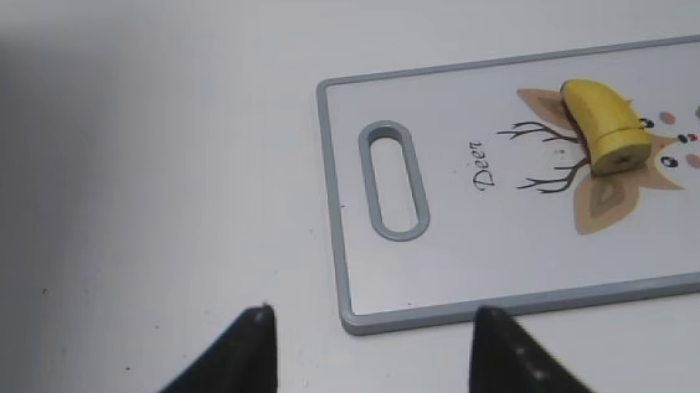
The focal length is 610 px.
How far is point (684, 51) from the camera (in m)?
0.493
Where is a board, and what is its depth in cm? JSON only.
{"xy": [516, 231], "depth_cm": 38.8}
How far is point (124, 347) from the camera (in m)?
0.356
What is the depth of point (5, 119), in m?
0.482
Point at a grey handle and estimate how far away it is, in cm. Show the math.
Pixel: (379, 129)
Opposite edges: (365, 186), (421, 176)
Span in pixels = sqrt((421 - 365)**2 + (186 - 176)**2) = 57 px
Real span ~ 3.9 cm
Depth = focal length * real span / span in pixels = 610 * 3.9 / 57 = 41.7 cm
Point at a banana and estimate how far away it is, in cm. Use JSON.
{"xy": [616, 138], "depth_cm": 39.8}
